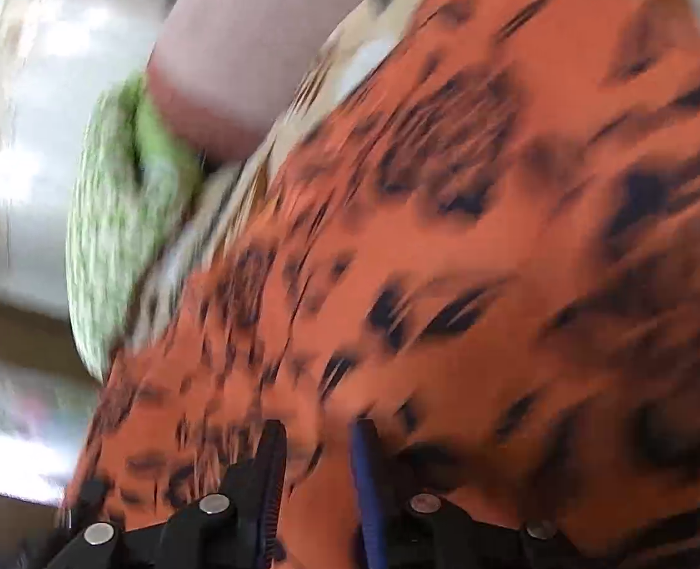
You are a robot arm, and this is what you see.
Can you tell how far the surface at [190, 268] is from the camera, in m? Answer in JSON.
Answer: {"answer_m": 0.465}
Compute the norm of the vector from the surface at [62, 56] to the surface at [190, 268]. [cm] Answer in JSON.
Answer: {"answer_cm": 58.6}
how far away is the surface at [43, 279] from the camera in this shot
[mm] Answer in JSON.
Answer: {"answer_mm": 980}
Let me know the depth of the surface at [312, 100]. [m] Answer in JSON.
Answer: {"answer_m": 0.331}
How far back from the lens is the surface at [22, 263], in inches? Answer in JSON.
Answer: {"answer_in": 35.7}
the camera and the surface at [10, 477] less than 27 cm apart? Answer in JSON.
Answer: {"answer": false}
